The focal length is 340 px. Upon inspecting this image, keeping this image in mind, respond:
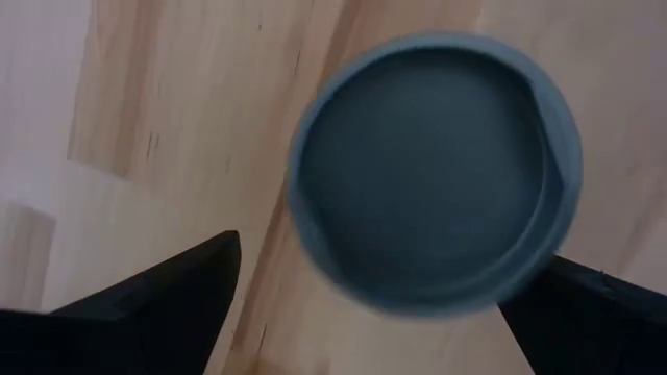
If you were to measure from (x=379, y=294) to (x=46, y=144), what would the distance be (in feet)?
0.483

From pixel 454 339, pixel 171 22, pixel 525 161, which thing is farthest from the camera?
pixel 454 339

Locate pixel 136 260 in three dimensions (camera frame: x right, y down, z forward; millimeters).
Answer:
(-87, 30, 145)

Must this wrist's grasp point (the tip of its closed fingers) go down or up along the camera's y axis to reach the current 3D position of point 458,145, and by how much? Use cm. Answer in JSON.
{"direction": "up", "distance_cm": 2.9}

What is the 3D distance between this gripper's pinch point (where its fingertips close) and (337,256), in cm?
3.3

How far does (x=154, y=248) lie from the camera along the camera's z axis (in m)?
0.144

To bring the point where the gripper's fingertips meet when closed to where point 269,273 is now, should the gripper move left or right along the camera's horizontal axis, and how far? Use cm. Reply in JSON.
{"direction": "left", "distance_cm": 3.8}

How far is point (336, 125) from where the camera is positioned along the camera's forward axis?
7.4cm

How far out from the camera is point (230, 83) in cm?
12.8

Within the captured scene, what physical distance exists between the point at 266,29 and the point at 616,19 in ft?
0.406

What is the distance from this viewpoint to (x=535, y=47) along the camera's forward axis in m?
0.120

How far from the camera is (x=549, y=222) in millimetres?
72

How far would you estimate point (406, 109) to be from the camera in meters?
0.072

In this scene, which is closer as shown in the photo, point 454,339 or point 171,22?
point 171,22

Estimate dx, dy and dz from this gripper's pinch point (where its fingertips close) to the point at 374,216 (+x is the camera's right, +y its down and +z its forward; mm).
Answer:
(-1, -13, -33)

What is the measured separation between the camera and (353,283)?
0.256 feet

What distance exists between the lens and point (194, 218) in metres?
0.140

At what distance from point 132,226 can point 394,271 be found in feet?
0.387

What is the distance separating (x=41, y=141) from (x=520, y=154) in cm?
17.3

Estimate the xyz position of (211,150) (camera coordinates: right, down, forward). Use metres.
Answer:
(-0.049, -0.016, 0.134)

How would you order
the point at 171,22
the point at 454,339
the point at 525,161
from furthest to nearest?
1. the point at 454,339
2. the point at 171,22
3. the point at 525,161

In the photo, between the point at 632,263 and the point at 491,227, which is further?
the point at 632,263

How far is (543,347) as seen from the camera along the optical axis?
79mm

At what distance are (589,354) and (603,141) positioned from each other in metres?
0.092

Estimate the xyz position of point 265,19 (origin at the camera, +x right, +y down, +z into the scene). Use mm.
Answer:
(-26, -63, 123)

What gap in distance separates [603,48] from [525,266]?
9.6cm

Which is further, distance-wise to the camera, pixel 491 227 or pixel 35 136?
pixel 35 136
